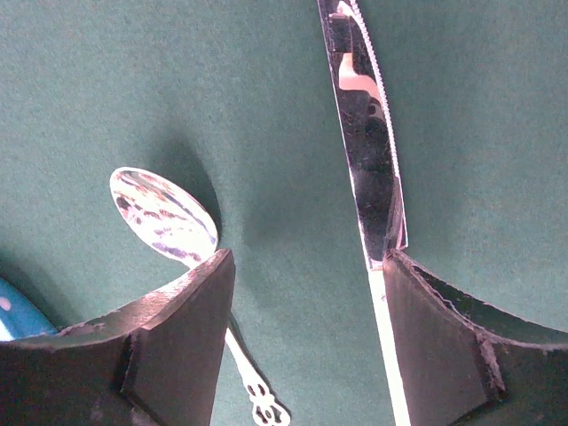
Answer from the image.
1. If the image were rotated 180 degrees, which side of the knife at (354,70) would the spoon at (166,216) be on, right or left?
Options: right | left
right
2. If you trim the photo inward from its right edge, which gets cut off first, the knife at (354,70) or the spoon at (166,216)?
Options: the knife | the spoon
the knife
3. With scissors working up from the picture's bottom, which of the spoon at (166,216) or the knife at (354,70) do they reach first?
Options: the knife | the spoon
the spoon
